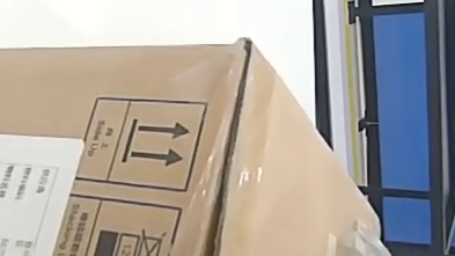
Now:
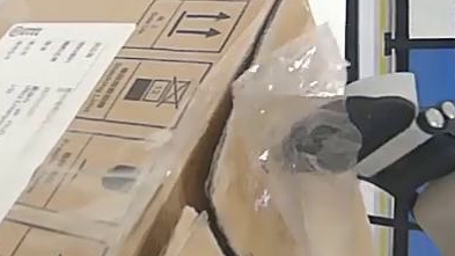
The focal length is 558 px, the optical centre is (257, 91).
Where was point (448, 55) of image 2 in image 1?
[415, 19]
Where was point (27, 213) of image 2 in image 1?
out of view
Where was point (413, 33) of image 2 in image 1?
out of view
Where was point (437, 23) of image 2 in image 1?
out of view
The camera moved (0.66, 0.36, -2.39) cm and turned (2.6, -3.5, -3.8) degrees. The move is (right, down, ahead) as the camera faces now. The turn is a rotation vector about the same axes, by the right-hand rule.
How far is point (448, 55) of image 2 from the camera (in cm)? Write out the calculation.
In image 1: (415, 19)
Lens distortion: small
Corrected for the turn = (415, 19) rotated by (-2.6, 3.5, 3.8) degrees = (455, 55)
Parallax in x = 455 - 448 = 7 px, too small to triangulate
Depth: about 309.9 cm
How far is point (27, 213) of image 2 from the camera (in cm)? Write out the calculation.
In image 1: out of view, so can't triangulate
Depth: about 18.0 cm
